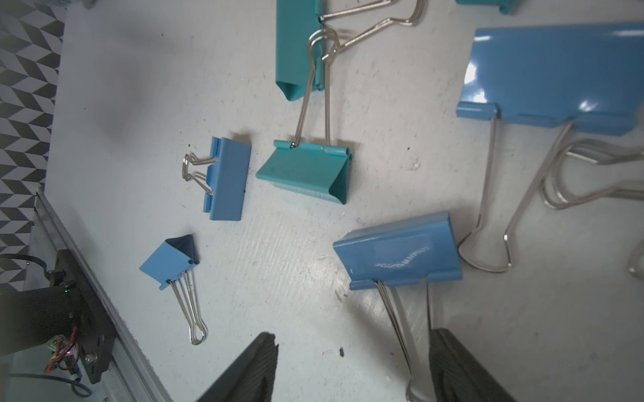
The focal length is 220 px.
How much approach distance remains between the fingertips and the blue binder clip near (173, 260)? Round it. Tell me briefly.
The blue binder clip near (173, 260) is 0.08m ahead.

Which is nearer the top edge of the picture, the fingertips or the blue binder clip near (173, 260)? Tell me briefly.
The blue binder clip near (173, 260) is nearer the top of the picture than the fingertips.

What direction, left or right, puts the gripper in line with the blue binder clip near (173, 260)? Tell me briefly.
My answer: left.

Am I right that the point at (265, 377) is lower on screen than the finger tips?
Yes.

